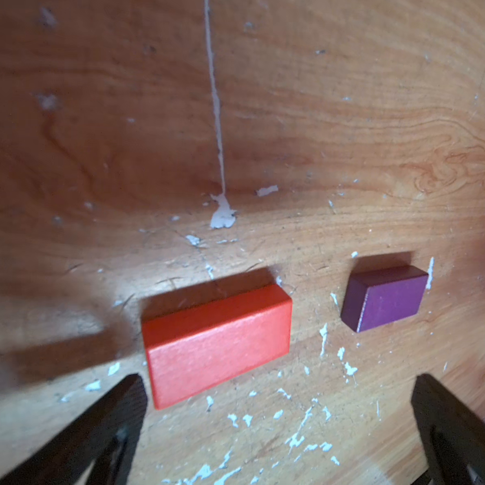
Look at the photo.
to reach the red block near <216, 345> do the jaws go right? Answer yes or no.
no
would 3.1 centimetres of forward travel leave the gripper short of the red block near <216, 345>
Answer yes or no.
no
